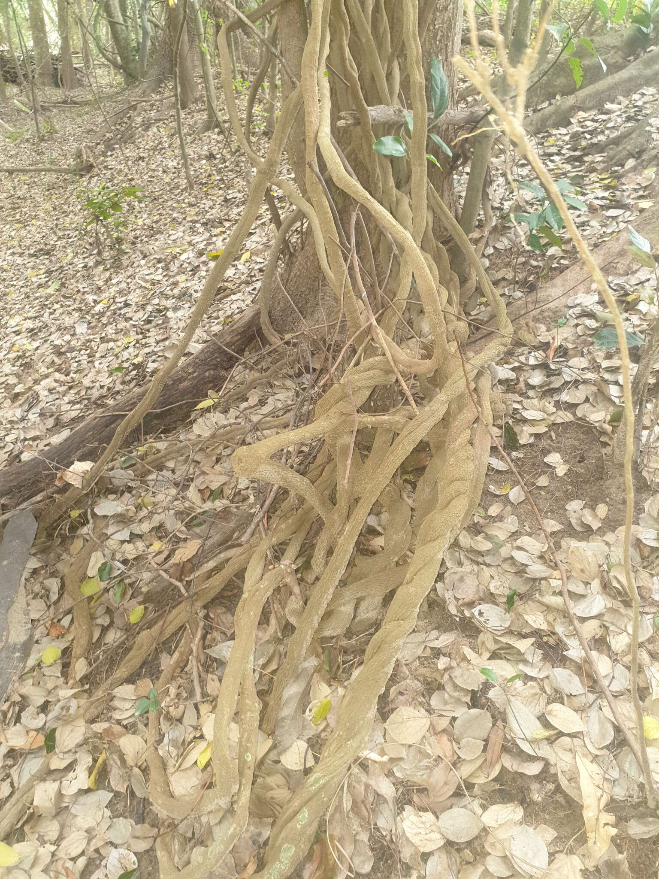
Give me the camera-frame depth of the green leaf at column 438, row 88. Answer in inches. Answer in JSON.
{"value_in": 69.6}

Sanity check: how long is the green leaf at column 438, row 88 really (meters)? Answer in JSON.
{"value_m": 0.150}

